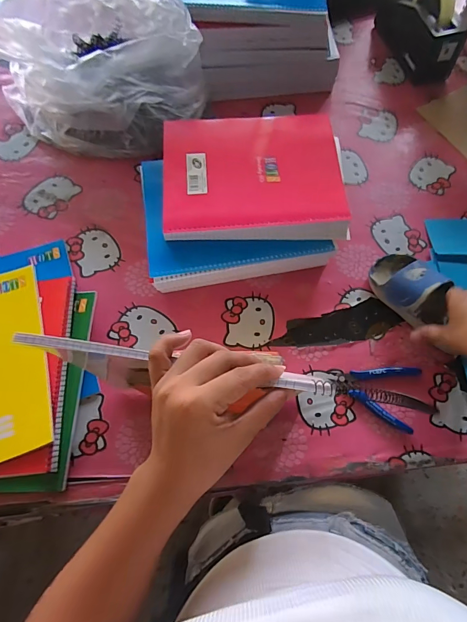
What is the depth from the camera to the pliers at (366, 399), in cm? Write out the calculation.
Edges: (334, 375), (418, 375)
Real size across the line of sight ≈ 11.3 cm
Apparent size = 418 - 334 = 84 px
Focal length ≈ 360 px
Distance from the camera = focal length · real size / apparent size = 360 · 11.3 / 84 = 48.4 cm
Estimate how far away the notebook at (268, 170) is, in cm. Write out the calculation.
Edges: (162, 177), (343, 177)
Real size across the line of sight ≈ 25.9 cm
Apparent size = 343 - 162 = 181 px
Distance from the camera = focal length · real size / apparent size = 360 · 25.9 / 181 = 51.5 cm
